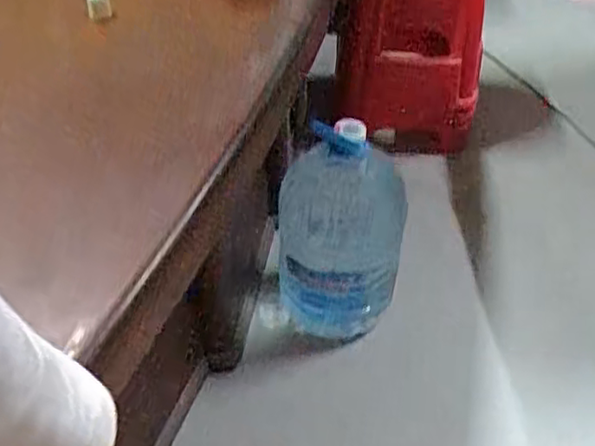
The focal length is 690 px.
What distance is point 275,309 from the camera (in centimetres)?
153.7

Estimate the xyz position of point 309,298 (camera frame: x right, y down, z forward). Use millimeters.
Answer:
(26, 158, 1449)

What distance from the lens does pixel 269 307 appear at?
154.6cm

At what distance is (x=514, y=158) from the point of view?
7.102 ft

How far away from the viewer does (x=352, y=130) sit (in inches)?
48.31

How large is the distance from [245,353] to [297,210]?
0.433 m

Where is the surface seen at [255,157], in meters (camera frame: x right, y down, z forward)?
(-0.086, -0.137, 1.442)

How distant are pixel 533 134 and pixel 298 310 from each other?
1067 mm

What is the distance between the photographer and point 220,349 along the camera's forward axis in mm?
1668

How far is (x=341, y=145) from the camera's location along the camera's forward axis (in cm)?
129.0

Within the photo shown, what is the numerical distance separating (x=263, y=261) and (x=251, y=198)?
146mm

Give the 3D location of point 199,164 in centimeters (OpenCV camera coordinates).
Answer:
(-10.8, -6.5, 77.1)

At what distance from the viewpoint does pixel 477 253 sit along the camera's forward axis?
6.712ft

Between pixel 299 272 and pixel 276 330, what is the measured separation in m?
0.244

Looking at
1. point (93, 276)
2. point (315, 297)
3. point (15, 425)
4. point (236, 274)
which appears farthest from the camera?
point (236, 274)

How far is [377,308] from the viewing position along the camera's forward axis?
145.8cm

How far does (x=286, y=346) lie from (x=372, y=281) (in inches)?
14.78

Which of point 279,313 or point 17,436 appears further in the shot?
point 279,313

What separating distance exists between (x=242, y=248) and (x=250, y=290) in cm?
10.2

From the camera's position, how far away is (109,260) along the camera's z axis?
2.634 ft

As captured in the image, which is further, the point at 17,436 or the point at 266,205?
the point at 266,205

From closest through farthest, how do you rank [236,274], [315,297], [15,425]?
[15,425] < [315,297] < [236,274]

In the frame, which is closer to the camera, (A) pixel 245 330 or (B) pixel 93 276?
(B) pixel 93 276
